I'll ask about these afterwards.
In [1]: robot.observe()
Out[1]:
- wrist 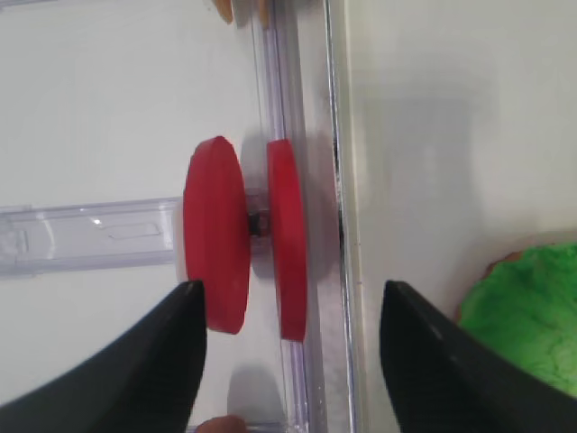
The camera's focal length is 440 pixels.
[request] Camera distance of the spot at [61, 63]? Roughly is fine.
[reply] Roughly 23 cm from the viewpoint.
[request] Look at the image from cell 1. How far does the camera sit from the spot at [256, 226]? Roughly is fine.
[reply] It's roughly 22 cm from the lens.
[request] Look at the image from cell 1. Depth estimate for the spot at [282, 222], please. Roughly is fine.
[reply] Maybe 15 cm.
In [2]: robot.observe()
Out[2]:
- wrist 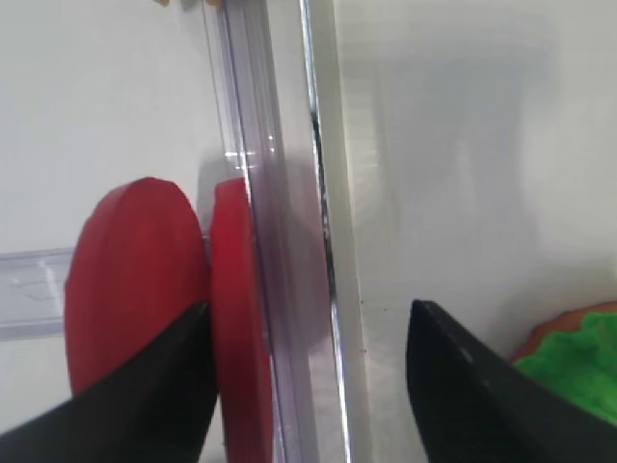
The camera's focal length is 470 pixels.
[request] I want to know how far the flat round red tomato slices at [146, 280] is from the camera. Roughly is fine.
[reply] 12 cm.
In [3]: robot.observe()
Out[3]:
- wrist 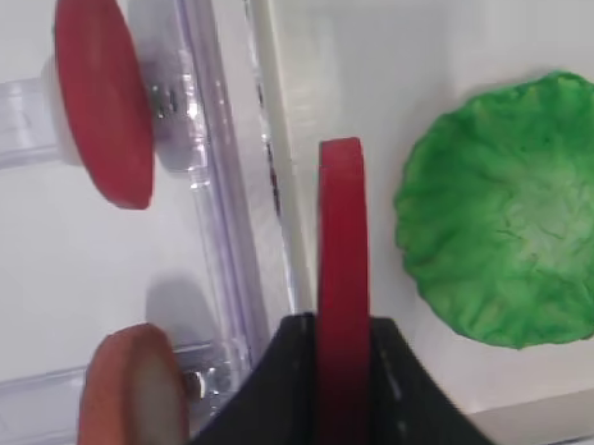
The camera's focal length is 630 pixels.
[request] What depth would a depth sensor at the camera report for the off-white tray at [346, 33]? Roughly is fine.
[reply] Maybe 26 cm.
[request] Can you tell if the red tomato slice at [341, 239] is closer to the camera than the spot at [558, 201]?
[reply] Yes.
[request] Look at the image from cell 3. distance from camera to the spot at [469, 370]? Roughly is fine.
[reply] Around 30 cm.
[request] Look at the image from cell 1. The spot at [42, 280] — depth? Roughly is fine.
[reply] Maybe 24 cm.
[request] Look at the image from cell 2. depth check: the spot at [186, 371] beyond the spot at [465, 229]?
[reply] No.
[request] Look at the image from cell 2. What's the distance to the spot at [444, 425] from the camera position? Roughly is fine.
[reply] I'd estimate 9 cm.
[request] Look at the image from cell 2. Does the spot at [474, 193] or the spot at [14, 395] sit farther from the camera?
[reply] Farther: the spot at [14, 395]
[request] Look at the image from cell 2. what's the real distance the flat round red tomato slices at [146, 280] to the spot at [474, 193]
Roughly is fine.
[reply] Approximately 12 cm.
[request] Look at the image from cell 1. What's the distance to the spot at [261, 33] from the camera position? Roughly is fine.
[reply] 22 cm, roughly.
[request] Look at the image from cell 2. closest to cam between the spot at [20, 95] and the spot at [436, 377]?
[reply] The spot at [436, 377] is nearer the lens.
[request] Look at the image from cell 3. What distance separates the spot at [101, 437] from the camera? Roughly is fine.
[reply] It's 20 cm away.
